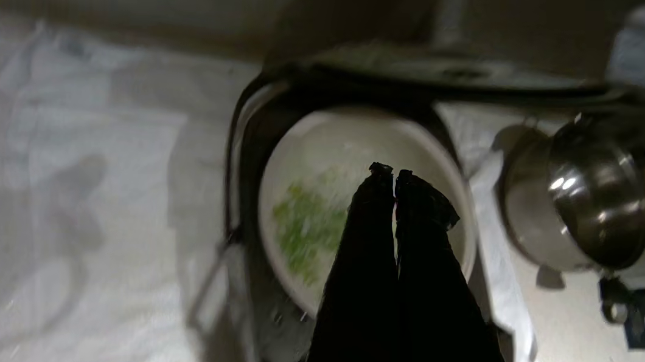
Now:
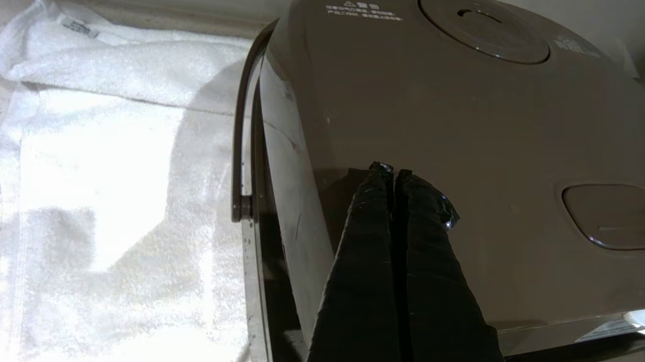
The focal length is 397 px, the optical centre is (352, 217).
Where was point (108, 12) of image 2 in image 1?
[97, 33]
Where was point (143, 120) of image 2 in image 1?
[134, 135]
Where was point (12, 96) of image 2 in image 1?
[13, 111]
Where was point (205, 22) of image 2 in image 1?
[188, 46]
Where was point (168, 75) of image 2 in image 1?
[155, 94]
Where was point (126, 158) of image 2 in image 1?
[121, 169]
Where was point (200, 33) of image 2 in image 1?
[183, 54]
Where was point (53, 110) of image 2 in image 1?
[53, 125]
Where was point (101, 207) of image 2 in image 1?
[102, 213]
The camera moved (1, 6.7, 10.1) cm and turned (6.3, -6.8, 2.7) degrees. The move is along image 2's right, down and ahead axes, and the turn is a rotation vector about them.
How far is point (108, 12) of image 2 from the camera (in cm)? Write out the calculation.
In image 1: (97, 33)
Lens distortion: small
Corrected for the turn = (97, 33) rotated by (-6.3, 6.8, -2.7) degrees = (161, 103)
Disparity in y = 103 − 12 = 91 px
Pixels from centre = 103 − 217 = -114 px
Depth = (focal length × move down − pixels from centre × move ahead) ÷ disparity = (397 × 6.7 − (-114) × 10.1) ÷ 91 = (2659.9 − (-1151.4)) ÷ 91 = 3811.3 ÷ 91 = 41.9 cm
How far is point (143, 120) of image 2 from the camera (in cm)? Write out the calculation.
In image 1: (134, 135)
Lens distortion: small
Corrected for the turn = (134, 135) rotated by (-6.3, 6.8, -2.7) degrees = (192, 191)
Disparity in y = 191 − 120 = 71 px
Pixels from centre = 191 − 217 = -26 px
Depth = (focal length × move down − pixels from centre × move ahead) ÷ disparity = (397 × 6.7 − (-26) × 10.1) ÷ 71 = (2659.9 − (-262.6)) ÷ 71 = 2922.5 ÷ 71 = 41.2 cm
